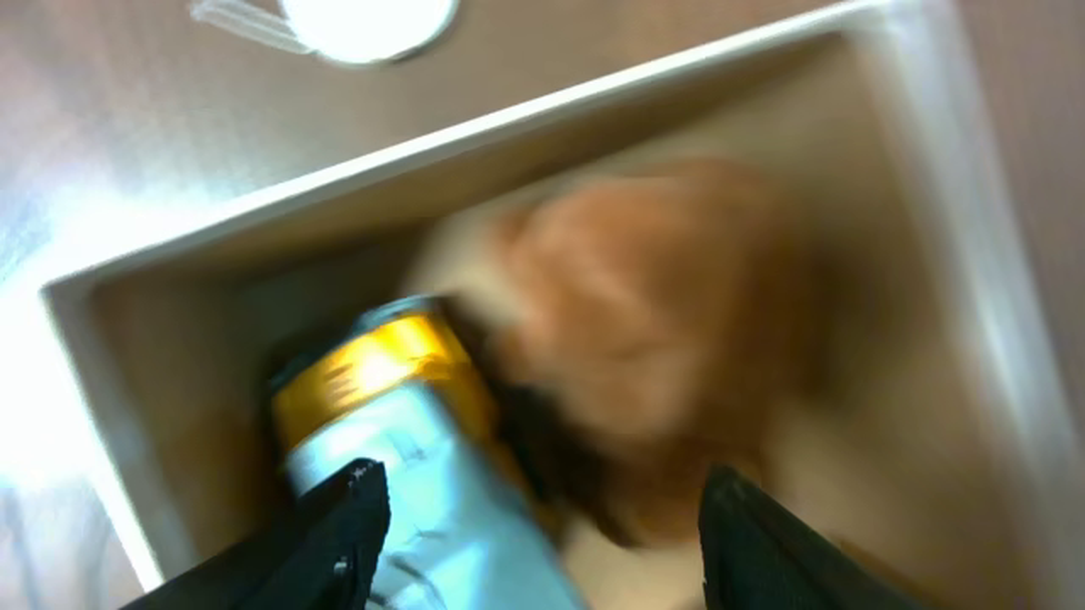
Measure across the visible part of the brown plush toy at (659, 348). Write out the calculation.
True span ~ 10.2 cm
Opposite edges: (632, 174), (689, 536)
Span in the image = sqrt((689 - 632)**2 + (536 - 174)**2) = 366 px
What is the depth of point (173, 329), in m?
0.140
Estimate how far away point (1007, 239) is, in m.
0.248
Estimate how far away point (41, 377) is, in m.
0.185
